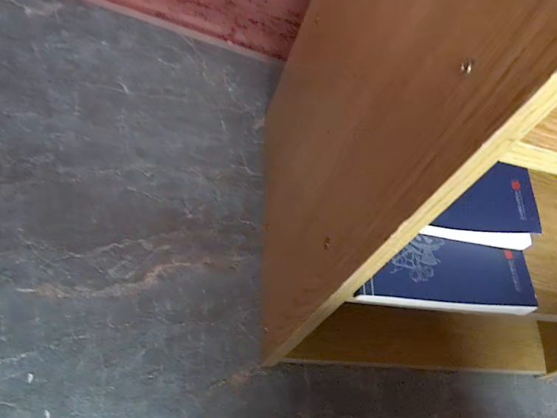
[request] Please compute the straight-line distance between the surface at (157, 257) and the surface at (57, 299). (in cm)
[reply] 8.4cm.
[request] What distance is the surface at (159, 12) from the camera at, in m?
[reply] 0.610m.
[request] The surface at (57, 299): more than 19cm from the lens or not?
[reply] Yep.
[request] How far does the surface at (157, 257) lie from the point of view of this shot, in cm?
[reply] 46.1cm.
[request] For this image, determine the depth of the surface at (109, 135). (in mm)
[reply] 503mm.
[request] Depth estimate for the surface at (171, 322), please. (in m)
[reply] 0.436m.
